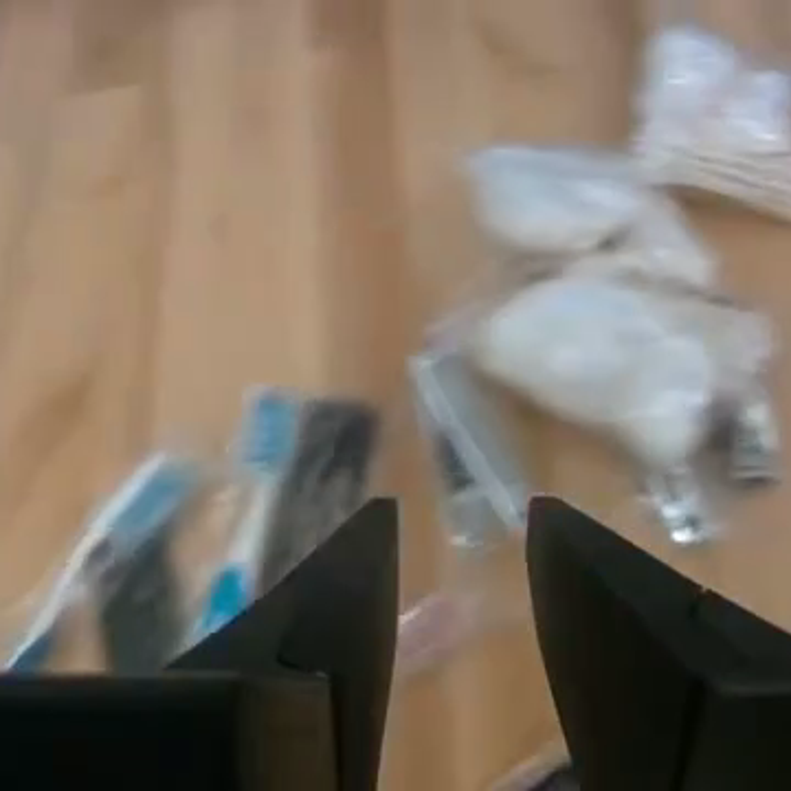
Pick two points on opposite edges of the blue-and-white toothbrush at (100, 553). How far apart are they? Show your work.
Real size ≈ 9.1 cm
Edge pixels: (8, 659), (183, 459)
Apparent size = √((183 − 8)² + (659 − 459)²) = 266 px
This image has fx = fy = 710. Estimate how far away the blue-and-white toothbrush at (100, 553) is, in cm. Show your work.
Depth = focal length × real size ÷ apparent size = 710 × 9.1 ÷ 266 = 24.3 cm
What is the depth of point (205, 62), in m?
0.370
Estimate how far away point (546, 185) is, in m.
0.283
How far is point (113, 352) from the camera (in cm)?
29.8
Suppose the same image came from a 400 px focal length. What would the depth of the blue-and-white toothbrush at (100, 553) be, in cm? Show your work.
Depth = focal length × real size ÷ apparent size = 400 × 9.1 ÷ 266 = 13.7 cm
